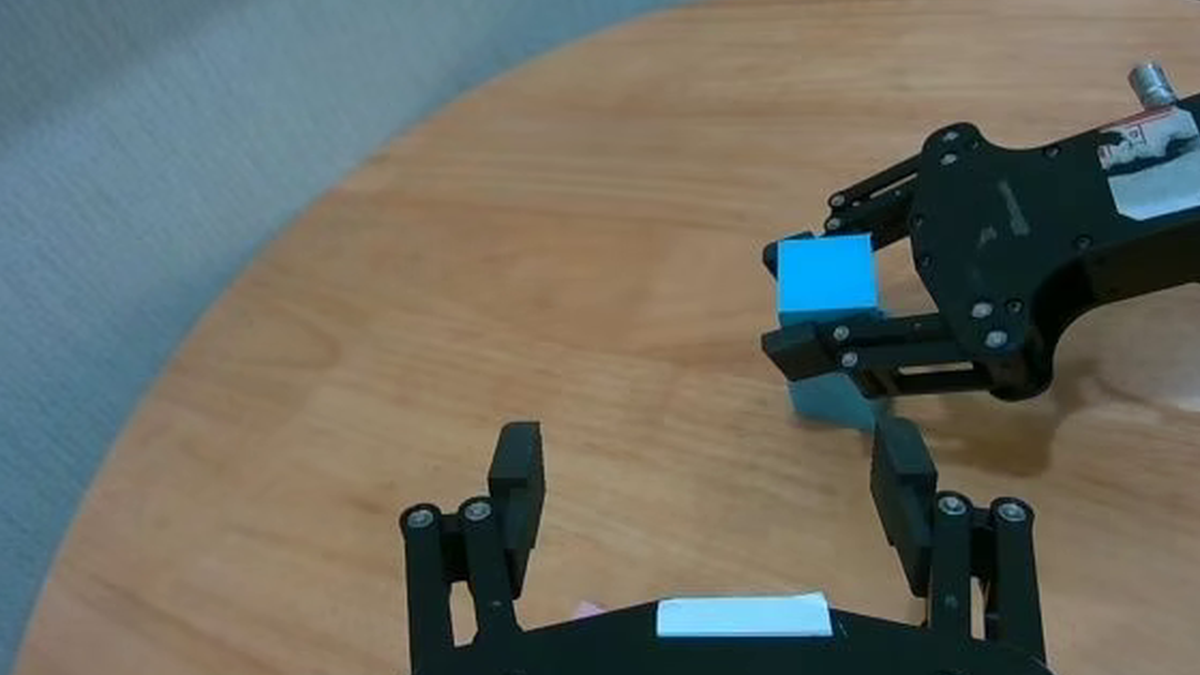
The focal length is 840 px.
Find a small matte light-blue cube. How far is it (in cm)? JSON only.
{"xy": [828, 279], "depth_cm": 26.2}
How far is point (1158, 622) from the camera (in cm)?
22.4
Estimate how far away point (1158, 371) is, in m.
0.277
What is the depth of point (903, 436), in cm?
16.4
